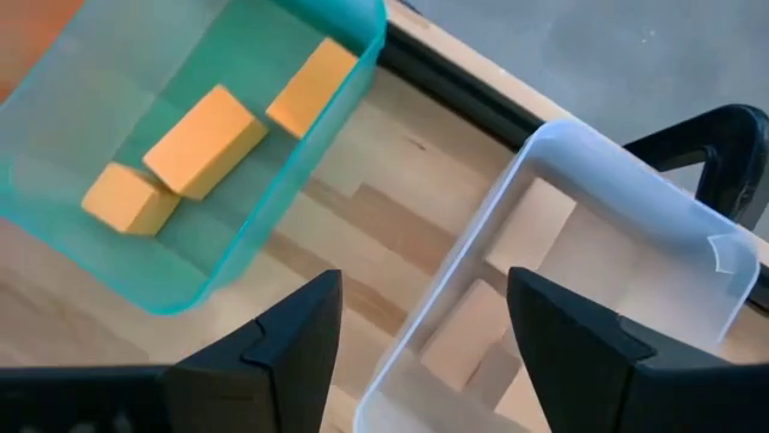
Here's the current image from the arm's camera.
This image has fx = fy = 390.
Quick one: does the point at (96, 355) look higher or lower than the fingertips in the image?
lower
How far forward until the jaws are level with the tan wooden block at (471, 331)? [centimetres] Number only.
10.5
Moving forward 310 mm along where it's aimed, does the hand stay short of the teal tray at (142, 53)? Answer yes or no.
no
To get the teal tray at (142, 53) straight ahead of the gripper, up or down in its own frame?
up
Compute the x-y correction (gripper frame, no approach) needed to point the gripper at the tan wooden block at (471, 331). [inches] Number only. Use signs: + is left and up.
[-1.5, -3.7]
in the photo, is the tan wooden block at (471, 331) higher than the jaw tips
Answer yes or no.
no
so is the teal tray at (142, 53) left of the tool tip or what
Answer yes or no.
yes
